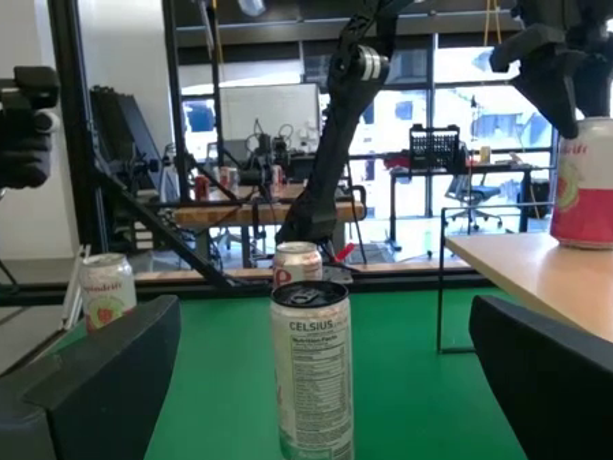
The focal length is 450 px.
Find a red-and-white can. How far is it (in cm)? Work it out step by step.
Pixel: (598, 156)
Endpoints: (588, 247), (601, 118)
Span in pixels = sqrt((601 - 588)^2 + (247 - 118)^2) = 130 px
Physical span ≈ 12.3 cm
Distance from the camera = focal length * physical span / span in pixels = 450 * 12.3 / 130 = 42.6 cm
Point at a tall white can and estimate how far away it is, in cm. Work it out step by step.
Pixel: (310, 302)
Endpoints: (277, 388), (352, 384)
Span in pixels = sqrt((352 - 277)^2 + (388 - 384)^2) = 75 px
Physical span ≈ 4.9 cm
Distance from the camera = focal length * physical span / span in pixels = 450 * 4.9 / 75 = 29.4 cm
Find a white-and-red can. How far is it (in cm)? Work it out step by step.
Pixel: (107, 270)
Endpoints: (83, 294), (134, 287)
Span in pixels = sqrt((134 - 83)^2 + (294 - 287)^2) = 51 px
Physical span ≈ 5.6 cm
Distance from the camera = focal length * physical span / span in pixels = 450 * 5.6 / 51 = 49.4 cm
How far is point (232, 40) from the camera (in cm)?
421.6
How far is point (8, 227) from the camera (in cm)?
359.3
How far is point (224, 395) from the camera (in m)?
0.512
